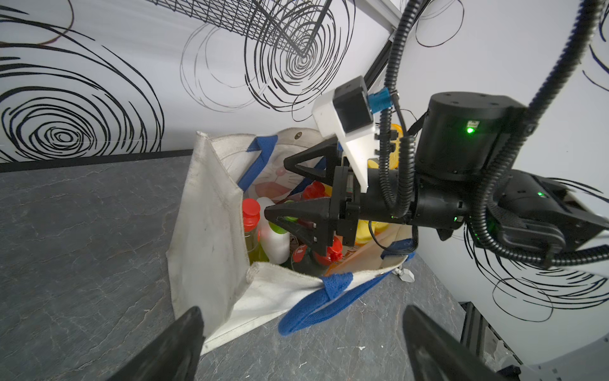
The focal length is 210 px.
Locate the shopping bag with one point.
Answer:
(210, 230)

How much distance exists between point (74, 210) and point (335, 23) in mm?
625

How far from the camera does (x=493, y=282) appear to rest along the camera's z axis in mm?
632

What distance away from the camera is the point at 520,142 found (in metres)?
0.158

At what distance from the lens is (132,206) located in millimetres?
364

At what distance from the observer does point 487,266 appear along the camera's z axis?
2.085 ft

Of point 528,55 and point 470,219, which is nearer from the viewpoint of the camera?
point 470,219

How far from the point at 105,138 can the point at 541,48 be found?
0.952 metres

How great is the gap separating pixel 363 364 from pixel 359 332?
48 millimetres

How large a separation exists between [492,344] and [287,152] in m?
0.781

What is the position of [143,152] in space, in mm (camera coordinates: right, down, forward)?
(-342, -82, 459)

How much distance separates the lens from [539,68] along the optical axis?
49.8 centimetres

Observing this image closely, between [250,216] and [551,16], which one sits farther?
[551,16]

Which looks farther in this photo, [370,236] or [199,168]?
[370,236]

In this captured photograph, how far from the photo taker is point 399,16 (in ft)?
1.901

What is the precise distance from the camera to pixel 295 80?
1.912 feet

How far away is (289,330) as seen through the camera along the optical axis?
21.0 centimetres

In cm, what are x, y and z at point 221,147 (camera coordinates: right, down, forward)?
(-8.3, -4.4, 22.1)
